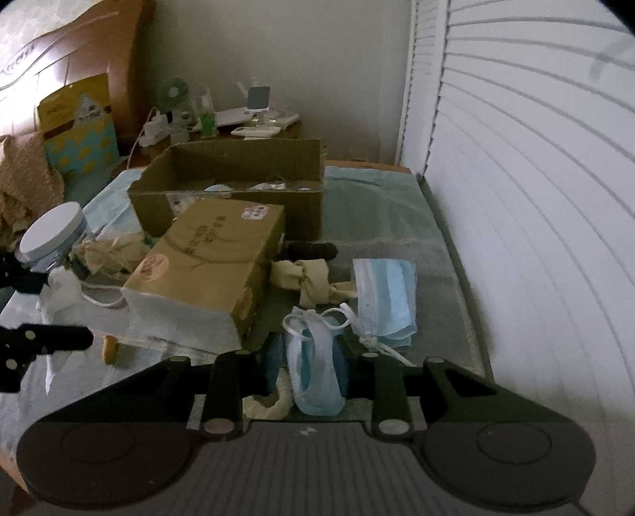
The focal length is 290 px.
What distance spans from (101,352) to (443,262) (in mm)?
348

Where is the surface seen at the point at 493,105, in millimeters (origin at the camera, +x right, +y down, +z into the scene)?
(182, -164, 216)

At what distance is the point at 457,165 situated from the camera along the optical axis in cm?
32.8

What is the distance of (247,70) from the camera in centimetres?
79.8

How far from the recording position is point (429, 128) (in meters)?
0.424

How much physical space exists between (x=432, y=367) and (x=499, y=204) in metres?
0.218

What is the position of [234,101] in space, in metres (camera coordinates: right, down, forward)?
(-0.253, -0.583, 0.875)

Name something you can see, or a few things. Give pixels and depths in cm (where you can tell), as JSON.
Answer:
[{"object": "knotted beige cloth", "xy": [307, 278], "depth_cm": 24.2}, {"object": "blue face mask", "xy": [313, 373]}, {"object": "dark roll", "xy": [312, 249], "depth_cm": 27.4}]

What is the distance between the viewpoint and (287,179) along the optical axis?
1.311ft

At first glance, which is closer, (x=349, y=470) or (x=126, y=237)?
(x=349, y=470)

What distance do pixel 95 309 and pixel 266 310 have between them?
0.186 m

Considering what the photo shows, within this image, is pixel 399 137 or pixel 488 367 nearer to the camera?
pixel 488 367

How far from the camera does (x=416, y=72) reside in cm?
63.5

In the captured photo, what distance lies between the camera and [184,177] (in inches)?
15.90

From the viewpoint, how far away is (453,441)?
4.8 centimetres

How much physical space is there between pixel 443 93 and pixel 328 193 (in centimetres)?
24.2

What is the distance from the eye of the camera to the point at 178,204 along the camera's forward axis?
29.2 centimetres

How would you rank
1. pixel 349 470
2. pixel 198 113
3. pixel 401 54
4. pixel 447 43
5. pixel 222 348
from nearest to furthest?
1. pixel 349 470
2. pixel 222 348
3. pixel 447 43
4. pixel 401 54
5. pixel 198 113
